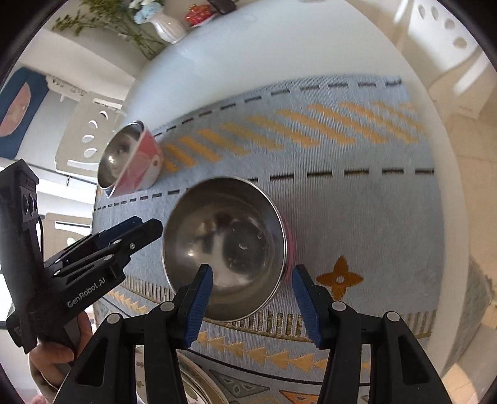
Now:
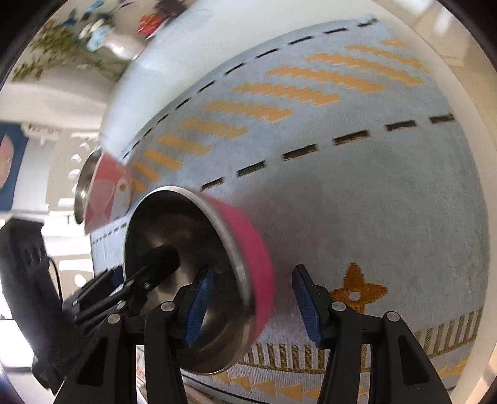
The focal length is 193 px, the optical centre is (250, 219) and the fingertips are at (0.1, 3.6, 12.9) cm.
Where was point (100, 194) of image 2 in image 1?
[137, 165]
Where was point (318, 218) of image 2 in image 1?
[322, 221]
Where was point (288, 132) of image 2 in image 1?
[314, 158]
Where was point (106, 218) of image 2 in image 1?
[133, 187]
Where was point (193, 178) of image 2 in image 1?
[229, 172]
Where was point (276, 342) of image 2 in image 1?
[276, 311]
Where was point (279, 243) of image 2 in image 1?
[292, 235]
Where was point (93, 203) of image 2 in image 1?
[130, 172]
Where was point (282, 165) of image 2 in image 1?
[304, 180]
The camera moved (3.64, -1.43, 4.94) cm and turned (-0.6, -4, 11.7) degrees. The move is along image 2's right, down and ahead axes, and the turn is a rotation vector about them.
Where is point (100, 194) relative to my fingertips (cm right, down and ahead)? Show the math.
Match in image 1: (137, 165)
Lens distortion: too large to triangulate
Depth by eye ≈ 18.7 cm
Right of the camera ≈ -19.0 cm
Down from the camera ≈ -3.1 cm
From the fingertips = (right, down, depth) - fingertips = (-19.0, -3.1, 18.7) - (0.1, 3.6, 12.9) = (-19.1, -6.7, 5.8) cm
Would closing now pinch that exact spot? no
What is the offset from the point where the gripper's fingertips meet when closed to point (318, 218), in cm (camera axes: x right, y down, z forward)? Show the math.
Match in image 1: (322, 221)
Lens distortion: too large to triangulate
Depth by eye ≈ 12.2 cm
Right of the camera ≈ 4.5 cm
Down from the camera ≈ -0.1 cm
From the fingertips = (right, down, depth) - fingertips = (4.5, -0.1, 12.2) - (0.1, 3.6, 12.9) = (4.4, -3.7, -0.7) cm
Would closing now pinch that exact spot? no
